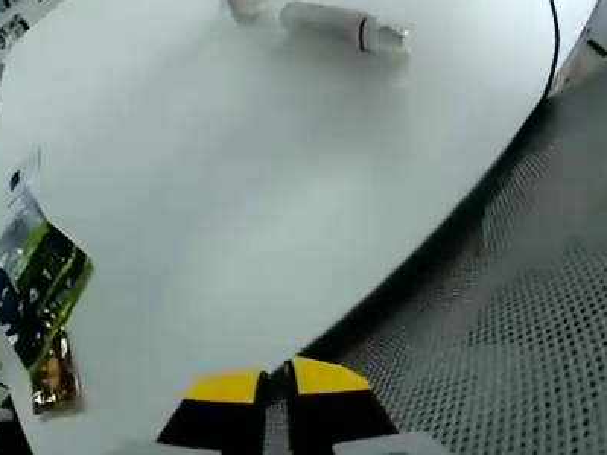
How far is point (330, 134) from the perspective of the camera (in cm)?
21.8

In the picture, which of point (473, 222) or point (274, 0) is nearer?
point (473, 222)

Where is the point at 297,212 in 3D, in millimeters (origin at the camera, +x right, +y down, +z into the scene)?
(-4, -9, 198)

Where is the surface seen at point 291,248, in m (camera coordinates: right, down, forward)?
(-0.007, 0.013, 0.189)

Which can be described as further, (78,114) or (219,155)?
(78,114)

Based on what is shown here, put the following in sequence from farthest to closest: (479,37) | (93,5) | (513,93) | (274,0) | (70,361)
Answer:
(93,5), (274,0), (479,37), (513,93), (70,361)

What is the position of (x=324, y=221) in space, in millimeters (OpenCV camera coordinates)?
(13, -4, 193)

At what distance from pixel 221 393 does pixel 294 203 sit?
0.445 feet

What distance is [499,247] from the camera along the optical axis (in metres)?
0.172

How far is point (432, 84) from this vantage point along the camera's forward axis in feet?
0.747

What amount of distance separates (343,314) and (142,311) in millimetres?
126

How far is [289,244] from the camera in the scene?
0.625 ft

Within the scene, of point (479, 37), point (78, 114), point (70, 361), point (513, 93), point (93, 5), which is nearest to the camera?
point (70, 361)

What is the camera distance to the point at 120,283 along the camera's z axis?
0.636ft

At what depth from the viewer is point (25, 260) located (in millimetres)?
211

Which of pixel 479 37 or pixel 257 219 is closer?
pixel 257 219

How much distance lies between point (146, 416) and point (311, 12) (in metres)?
0.339

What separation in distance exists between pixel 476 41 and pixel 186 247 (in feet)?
1.058

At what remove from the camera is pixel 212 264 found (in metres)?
0.192

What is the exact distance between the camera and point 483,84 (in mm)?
223

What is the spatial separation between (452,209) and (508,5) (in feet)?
1.110

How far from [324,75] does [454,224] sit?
15.7 centimetres

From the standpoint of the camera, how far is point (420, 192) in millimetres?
193
